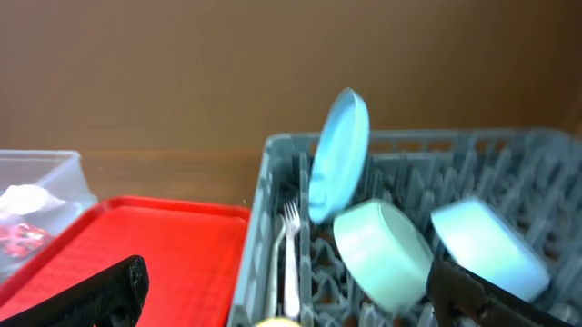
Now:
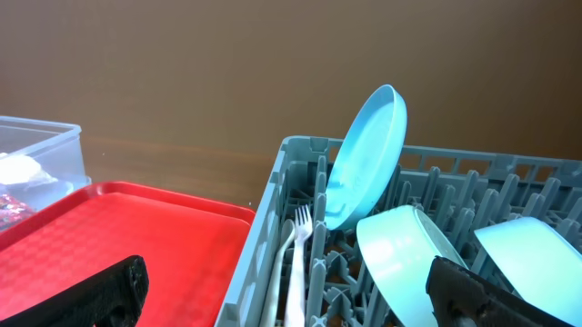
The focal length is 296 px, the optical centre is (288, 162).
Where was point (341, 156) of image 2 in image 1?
[319, 153]
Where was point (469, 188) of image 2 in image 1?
[435, 167]
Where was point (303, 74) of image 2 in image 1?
[278, 73]
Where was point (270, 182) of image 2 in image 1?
[259, 187]
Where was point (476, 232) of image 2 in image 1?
[433, 214]
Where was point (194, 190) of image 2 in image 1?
[192, 194]
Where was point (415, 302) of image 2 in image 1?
[382, 283]
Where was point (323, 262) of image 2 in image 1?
[307, 258]
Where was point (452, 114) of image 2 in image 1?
[420, 96]
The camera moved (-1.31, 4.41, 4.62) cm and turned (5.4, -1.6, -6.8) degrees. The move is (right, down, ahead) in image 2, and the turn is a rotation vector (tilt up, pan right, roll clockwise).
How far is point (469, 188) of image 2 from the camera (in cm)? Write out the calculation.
Same point in image 1: (435, 167)
Lens distortion: small
With the camera's turn undone = (435, 167) rotated by (-5.4, 1.6, 6.8) degrees = (443, 214)
Parallax in x = 443 - 469 = -26 px
Pixels from centre = 443 - 288 = 155 px
Depth = (focal length * move right - pixels from centre * move ahead) / parallax = (296 * (-1.31) - 155 * 4.62) / (-26) = (-387.76 - 716.1) / (-26) = -1103.86 / (-26) = 42.5 cm
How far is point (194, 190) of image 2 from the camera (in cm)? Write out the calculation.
Same point in image 1: (192, 194)
Lens distortion: small
With the camera's turn undone = (192, 194) rotated by (-5.4, 1.6, 6.8) degrees = (195, 211)
Parallax in y = 211 - 190 = 21 px
Pixels from centre = 211 - 162 = 49 px
Depth = (focal length * move down - pixels from centre * move ahead) / parallax = (296 * 4.41 - 49 * 4.62) / 21 = (1305.36 - 226.38) / 21 = 1078.98 / 21 = 51.4 cm
